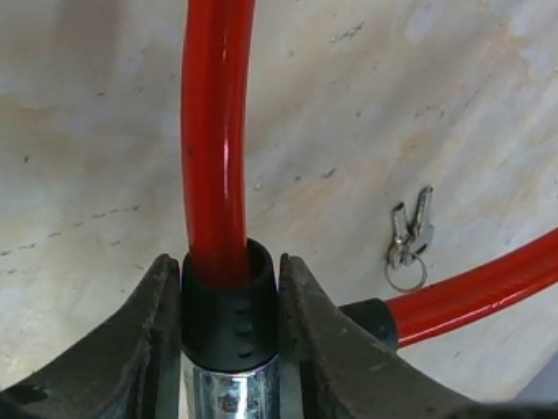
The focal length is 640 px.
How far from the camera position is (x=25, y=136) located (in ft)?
0.446

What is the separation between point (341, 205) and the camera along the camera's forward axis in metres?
0.238

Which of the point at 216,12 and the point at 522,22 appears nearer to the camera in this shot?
the point at 216,12

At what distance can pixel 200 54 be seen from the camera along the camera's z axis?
110mm

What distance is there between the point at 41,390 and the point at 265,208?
13.9 centimetres

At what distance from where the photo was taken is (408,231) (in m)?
0.287

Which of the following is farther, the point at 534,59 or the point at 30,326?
the point at 534,59

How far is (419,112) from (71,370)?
17.7 cm

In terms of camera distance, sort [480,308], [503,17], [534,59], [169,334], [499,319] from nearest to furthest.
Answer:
[169,334] < [480,308] < [503,17] < [534,59] < [499,319]

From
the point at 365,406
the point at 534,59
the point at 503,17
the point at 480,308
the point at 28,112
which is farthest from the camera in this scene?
the point at 534,59

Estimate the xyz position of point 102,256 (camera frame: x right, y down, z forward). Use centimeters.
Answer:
(-4.9, 1.3, 17.5)

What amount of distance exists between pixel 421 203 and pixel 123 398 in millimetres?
221

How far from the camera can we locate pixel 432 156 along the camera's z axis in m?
0.257

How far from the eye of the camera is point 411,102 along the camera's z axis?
223 millimetres

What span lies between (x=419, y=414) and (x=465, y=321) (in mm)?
132

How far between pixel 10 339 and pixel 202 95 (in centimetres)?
10.3

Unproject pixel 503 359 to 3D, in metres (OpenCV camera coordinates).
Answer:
(0.190, 0.127, 0.563)

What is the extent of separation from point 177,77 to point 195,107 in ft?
0.135

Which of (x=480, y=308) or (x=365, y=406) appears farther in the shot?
(x=480, y=308)

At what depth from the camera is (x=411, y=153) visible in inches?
9.65

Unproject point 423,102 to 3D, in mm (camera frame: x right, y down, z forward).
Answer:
(50, -38, 227)

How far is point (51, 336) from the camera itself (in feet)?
0.602

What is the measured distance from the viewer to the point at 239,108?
117 mm
